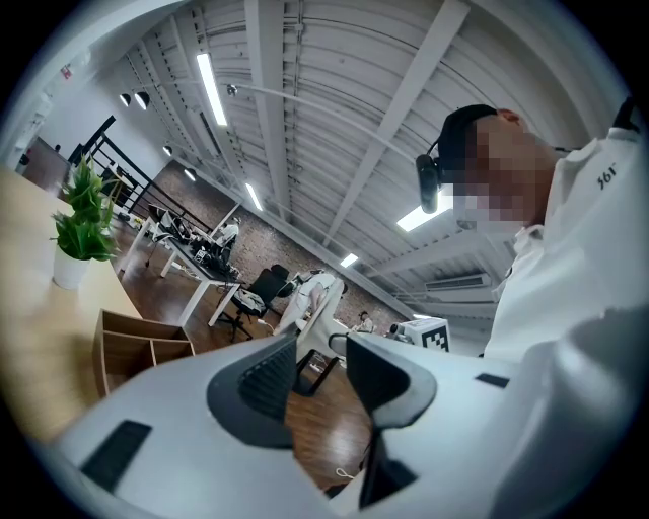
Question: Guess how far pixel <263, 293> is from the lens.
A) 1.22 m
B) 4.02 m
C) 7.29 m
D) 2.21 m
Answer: D

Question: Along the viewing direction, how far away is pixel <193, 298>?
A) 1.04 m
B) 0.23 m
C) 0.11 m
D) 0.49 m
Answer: A

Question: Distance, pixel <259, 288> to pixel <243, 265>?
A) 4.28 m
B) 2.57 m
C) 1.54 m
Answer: B

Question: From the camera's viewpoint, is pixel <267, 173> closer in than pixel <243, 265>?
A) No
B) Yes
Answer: B

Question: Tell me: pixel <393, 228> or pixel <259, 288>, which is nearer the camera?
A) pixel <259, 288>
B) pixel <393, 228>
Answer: A

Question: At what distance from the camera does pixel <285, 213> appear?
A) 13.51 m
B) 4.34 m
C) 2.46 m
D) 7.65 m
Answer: B

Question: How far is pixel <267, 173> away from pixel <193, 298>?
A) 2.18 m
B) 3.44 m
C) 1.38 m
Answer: B

